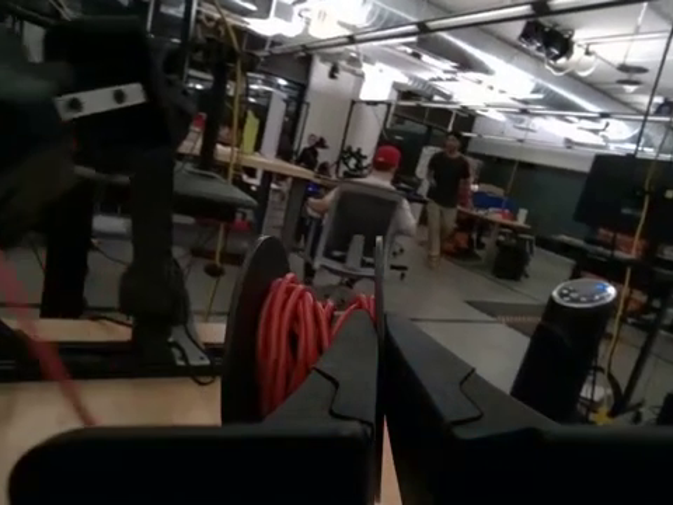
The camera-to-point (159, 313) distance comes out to 2 ft.
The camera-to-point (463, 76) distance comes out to 18 ft.
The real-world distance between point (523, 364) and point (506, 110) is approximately 17 ft.
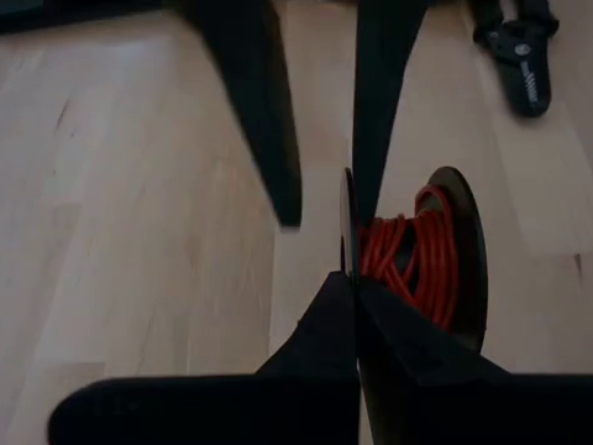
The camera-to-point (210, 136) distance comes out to 1 ft.
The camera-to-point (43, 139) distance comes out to 1 ft.
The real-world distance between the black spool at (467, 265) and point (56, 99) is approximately 1 ft.
